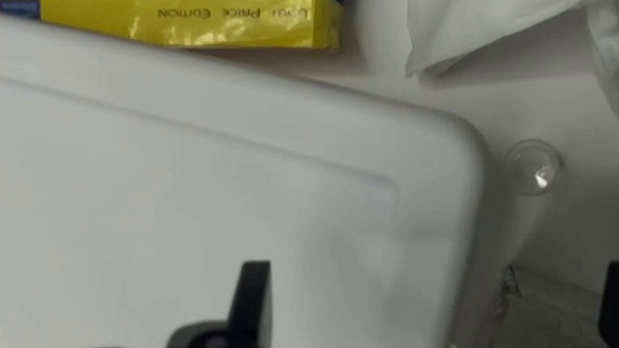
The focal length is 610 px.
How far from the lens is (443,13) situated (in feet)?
0.86

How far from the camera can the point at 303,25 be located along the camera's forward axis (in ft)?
0.89

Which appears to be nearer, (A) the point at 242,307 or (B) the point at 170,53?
(A) the point at 242,307

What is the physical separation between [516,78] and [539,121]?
22mm

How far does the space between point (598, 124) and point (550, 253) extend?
0.06 metres

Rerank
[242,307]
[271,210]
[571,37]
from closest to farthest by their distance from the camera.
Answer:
[242,307]
[271,210]
[571,37]

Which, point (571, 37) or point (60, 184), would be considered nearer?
point (60, 184)

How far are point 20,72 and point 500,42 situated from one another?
0.20m

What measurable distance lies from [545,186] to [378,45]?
10.4 cm

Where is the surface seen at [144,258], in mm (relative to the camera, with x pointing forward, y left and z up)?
(222, 60, -31)

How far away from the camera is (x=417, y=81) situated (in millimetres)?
299

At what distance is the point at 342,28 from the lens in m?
0.31

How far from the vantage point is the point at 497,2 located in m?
0.23

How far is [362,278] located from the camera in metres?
0.19

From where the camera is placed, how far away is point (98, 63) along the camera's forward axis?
8.49 inches

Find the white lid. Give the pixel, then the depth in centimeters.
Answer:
[114, 205], 22.3 centimeters

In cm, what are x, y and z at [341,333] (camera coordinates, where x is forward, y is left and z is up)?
(19.8, -1.0, -5.2)

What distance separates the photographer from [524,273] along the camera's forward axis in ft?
0.94
